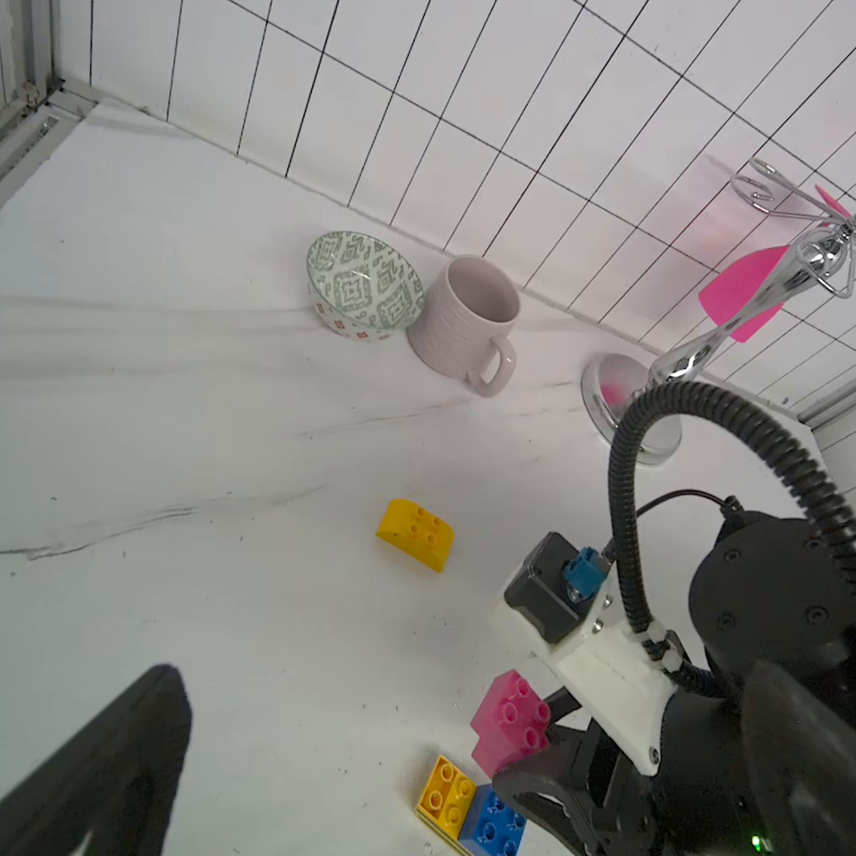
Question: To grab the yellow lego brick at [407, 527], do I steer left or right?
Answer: left

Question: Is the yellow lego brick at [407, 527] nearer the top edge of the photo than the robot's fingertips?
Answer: yes

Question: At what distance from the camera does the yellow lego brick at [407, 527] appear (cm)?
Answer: 44.9 centimeters

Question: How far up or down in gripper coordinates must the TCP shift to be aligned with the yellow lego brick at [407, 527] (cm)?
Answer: 21.6 centimeters down

